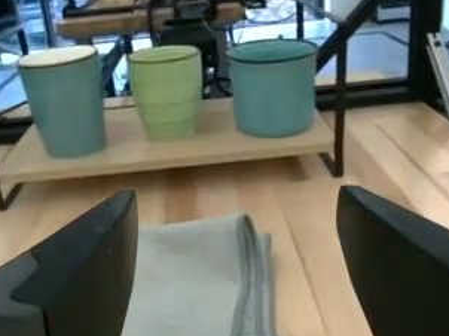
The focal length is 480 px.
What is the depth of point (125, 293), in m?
0.094
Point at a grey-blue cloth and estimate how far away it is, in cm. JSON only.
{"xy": [201, 315], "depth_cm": 35.7}
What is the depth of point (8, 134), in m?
0.771
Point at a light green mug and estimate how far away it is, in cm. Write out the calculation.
Location: (167, 66)
Endpoints: (133, 93), (201, 93)
Apparent size = 201 − 133 = 68 px
Actual size ≈ 8.2 cm
Depth = focal length × actual size / apparent size = 480 × 8.2 / 68 = 57.9 cm
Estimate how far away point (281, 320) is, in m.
0.365
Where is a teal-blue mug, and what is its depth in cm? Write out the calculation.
Location: (61, 69)
Endpoints: (32, 109), (102, 97)
Apparent size = √((102 − 32)² + (109 − 97)²) = 71 px
Actual size ≈ 8.2 cm
Depth = focal length × actual size / apparent size = 480 × 8.2 / 71 = 55.4 cm
